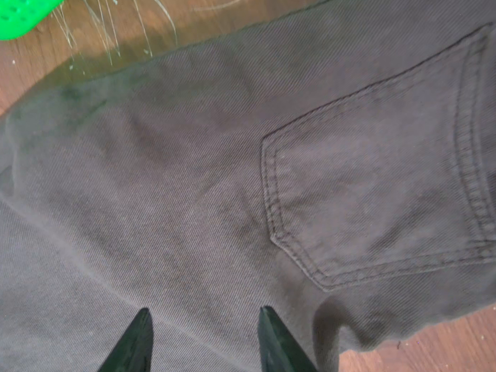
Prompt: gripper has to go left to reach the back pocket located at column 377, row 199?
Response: nope

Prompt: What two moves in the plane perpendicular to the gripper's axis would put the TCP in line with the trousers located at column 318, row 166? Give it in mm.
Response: 67 mm to the right; 30 mm up

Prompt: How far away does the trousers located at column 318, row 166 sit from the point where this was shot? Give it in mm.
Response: 155 mm

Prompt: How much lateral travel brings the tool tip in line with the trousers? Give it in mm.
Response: 67 mm to the right

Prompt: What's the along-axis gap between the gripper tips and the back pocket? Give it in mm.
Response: 75 mm

